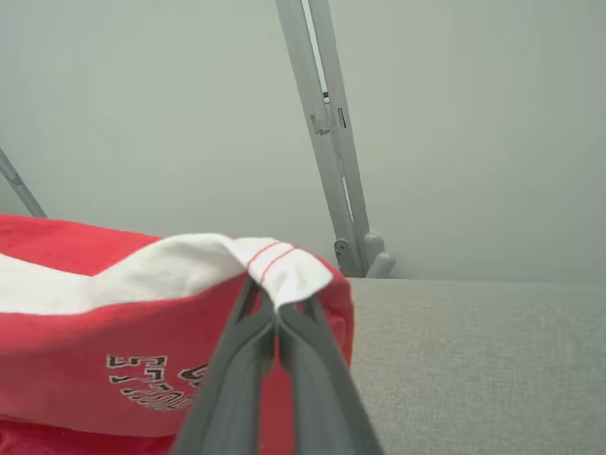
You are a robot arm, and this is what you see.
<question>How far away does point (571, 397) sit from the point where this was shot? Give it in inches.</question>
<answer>11.5 in</answer>
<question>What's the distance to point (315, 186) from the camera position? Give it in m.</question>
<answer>0.741 m</answer>
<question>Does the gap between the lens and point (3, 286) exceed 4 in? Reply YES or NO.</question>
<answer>YES</answer>
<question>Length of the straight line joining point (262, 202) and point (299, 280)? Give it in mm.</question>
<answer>725 mm</answer>
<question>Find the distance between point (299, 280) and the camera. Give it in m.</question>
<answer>0.090 m</answer>
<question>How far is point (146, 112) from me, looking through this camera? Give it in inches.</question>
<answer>30.5 in</answer>
